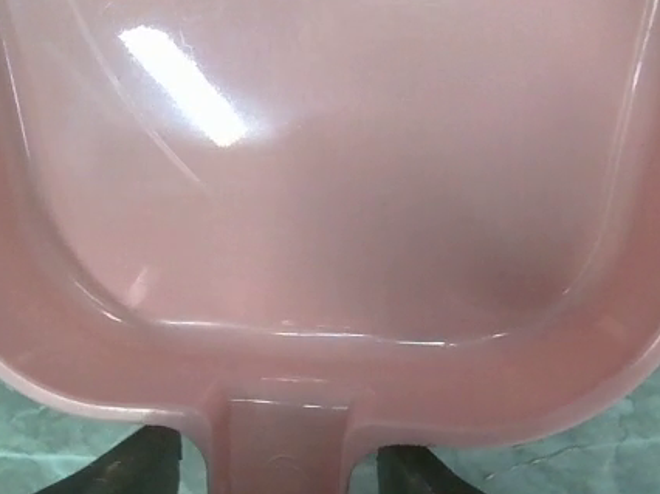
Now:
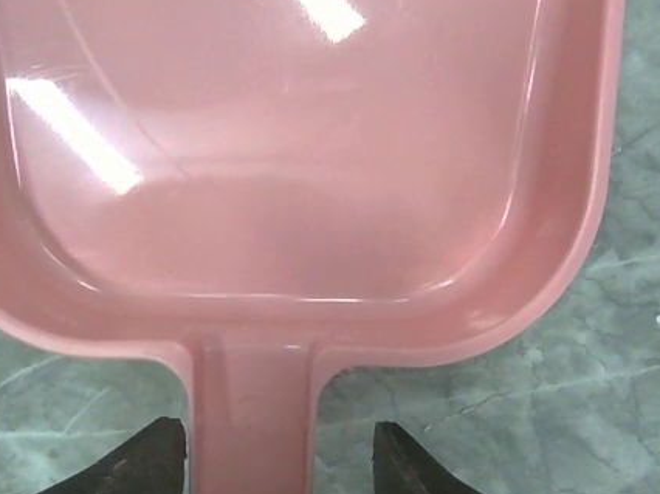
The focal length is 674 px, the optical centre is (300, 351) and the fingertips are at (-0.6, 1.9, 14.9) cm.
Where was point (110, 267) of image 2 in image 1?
[139, 298]
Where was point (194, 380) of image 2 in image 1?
[214, 446]
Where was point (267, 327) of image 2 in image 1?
[302, 380]
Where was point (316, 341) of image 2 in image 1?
[352, 406]
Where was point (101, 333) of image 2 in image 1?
[112, 389]
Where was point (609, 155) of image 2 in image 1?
out of view
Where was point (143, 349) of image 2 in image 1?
[154, 415]
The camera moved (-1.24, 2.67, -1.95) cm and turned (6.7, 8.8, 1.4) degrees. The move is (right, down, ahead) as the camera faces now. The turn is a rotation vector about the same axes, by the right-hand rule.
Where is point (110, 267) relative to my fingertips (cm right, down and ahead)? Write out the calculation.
Same point in image 1: (139, 298)
Lens distortion: small
Without the rotation = (139, 298) rotated by (-6.7, -8.8, -1.4) degrees = (24, 382)
Disparity in y = 382 - 267 = 115 px
Pixels from centre = 382 - 351 = 31 px
Depth = (focal length * move down - pixels from centre * move ahead) / disparity = (674 * 2.67 - 31 * (-1.95)) / 115 = (1799.58 - (-60.45)) / 115 = 1860.03 / 115 = 16.2 cm
Right of the camera = (x - centre x) * depth / focal length = (110 - 300) * 16.2 / 674 = -4.6 cm
Down from the camera = (y - centre y) * depth / focal length = (267 - 351) * 16.2 / 674 = -2.0 cm
Offset = (right, down, depth) - fingertips = (-4.6, -2.0, 16.2) - (-0.6, 1.9, 14.9) = (-4.0, -3.9, 1.3) cm
Between the fingers? no
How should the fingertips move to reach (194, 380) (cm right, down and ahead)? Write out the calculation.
Same point in image 1: (214, 446)
Lens distortion: small
Without the rotation = (214, 446) rotated by (-6.7, -8.8, -1.4) degrees = (106, 536)
Disparity in y = 536 - 380 = 156 px
Pixels from centre = 536 - 351 = 185 px
Depth = (focal length * move down - pixels from centre * move ahead) / disparity = (674 * 2.67 - 185 * (-1.95)) / 156 = (1799.58 - (-360.75)) / 156 = 2160.33 / 156 = 13.8 cm
Right of the camera = (x - centre x) * depth / focal length = (194 - 300) * 13.8 / 674 = -2.2 cm
Down from the camera = (y - centre y) * depth / focal length = (380 - 351) * 13.8 / 674 = 0.6 cm
Offset = (right, down, depth) - fingertips = (-2.2, 0.6, 13.8) - (-0.6, 1.9, 14.9) = (-1.6, -1.3, -1.1) cm
Between the fingers? maybe
